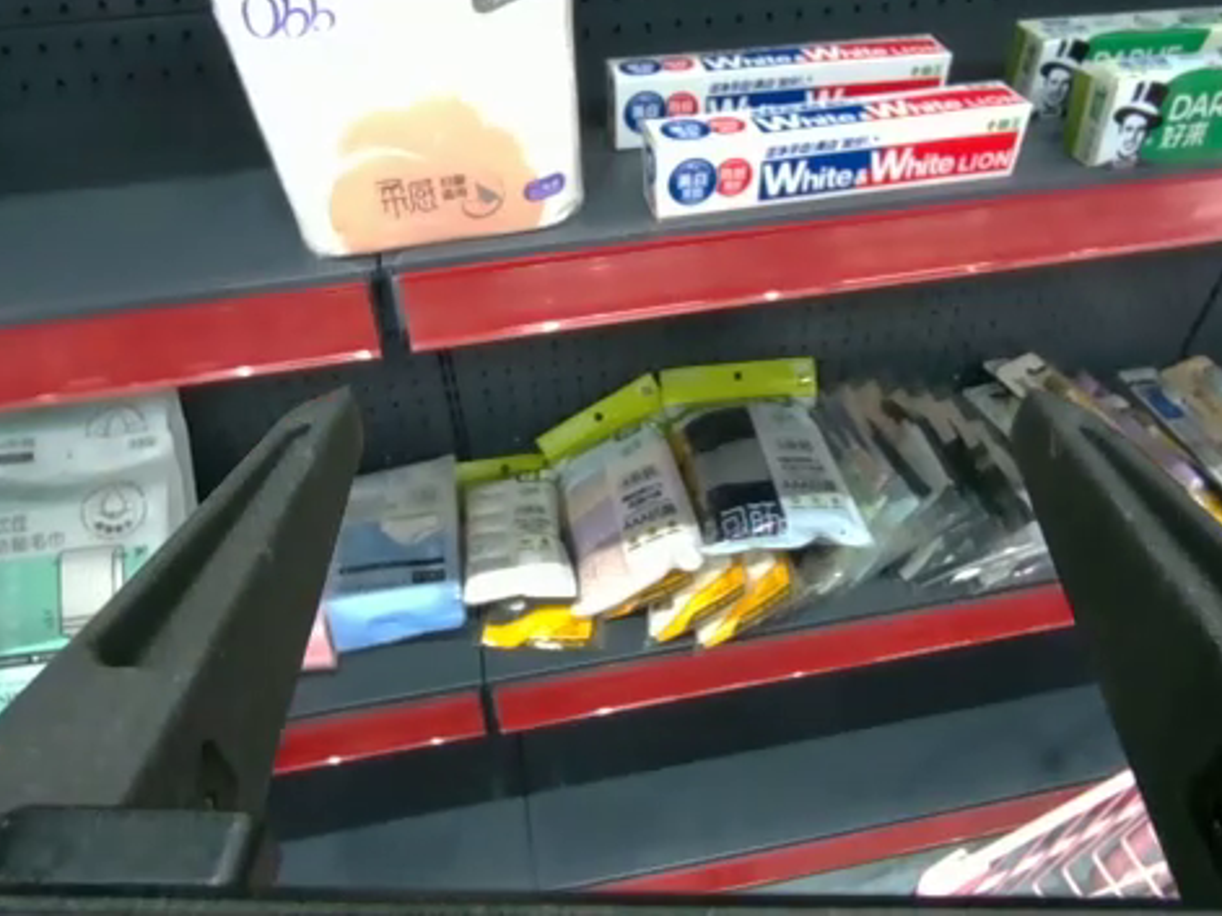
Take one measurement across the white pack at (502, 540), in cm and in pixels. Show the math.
True size ≈ 8.4 cm
Endpoints: (469, 543), (559, 536)
Size in the image = √((559 - 469)² + (543 - 536)²) = 90 px
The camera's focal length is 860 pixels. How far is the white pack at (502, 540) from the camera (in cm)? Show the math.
Depth = focal length · true size / size in the image = 860 · 8.4 / 90 = 80.3 cm
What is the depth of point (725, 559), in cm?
73.1
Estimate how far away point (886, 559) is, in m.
0.758
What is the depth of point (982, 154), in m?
0.473
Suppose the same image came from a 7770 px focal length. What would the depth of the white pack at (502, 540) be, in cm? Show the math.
Depth = focal length · true size / size in the image = 7770 · 8.4 / 90 = 725.2 cm
